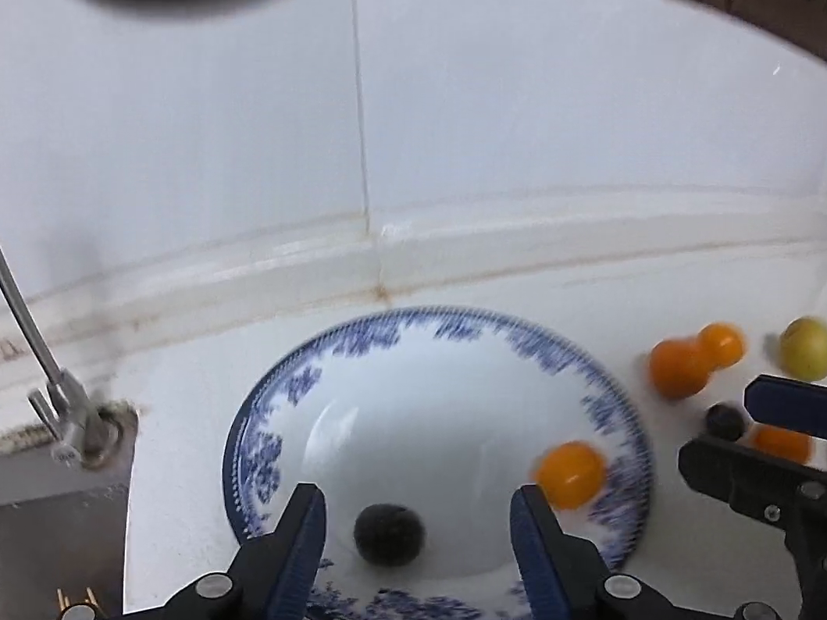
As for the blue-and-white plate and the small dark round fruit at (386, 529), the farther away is the blue-and-white plate.
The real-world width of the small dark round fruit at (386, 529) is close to 1.2 inches.
